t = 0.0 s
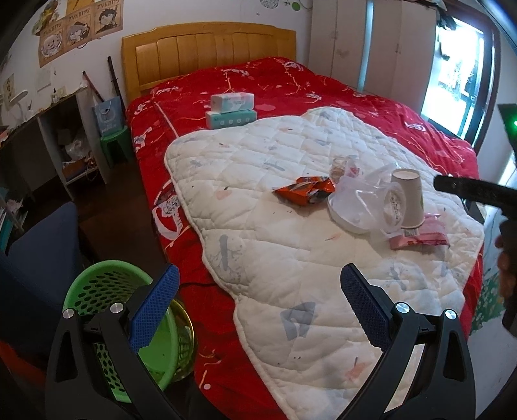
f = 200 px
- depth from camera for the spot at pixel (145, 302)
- roughly 70 millimetres
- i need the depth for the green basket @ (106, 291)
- roughly 326 millimetres
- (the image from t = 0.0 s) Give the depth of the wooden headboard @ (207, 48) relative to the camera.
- roughly 1280 millimetres
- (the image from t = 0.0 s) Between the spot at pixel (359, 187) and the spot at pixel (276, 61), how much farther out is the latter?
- roughly 1149 millimetres
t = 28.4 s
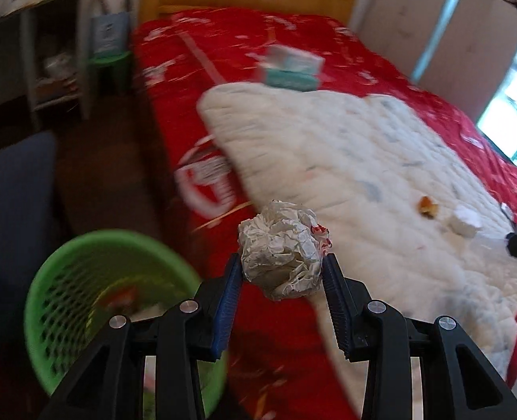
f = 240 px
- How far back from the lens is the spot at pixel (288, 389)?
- roughly 209 millimetres
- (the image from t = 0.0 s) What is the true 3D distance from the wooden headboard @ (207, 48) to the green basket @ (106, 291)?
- roughly 1856 millimetres
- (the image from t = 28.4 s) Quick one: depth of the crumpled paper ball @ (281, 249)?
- roughly 123 millimetres
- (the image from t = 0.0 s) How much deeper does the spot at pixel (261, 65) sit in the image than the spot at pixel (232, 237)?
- roughly 1156 millimetres
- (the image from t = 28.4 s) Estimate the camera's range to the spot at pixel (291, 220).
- roughly 135 millimetres
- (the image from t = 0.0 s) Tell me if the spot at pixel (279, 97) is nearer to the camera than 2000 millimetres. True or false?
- true
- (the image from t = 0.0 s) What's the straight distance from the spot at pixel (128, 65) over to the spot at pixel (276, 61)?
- roughly 1288 millimetres
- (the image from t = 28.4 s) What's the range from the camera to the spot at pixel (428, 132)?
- roughly 686 millimetres
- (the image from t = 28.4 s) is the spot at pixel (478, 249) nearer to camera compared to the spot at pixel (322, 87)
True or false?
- true
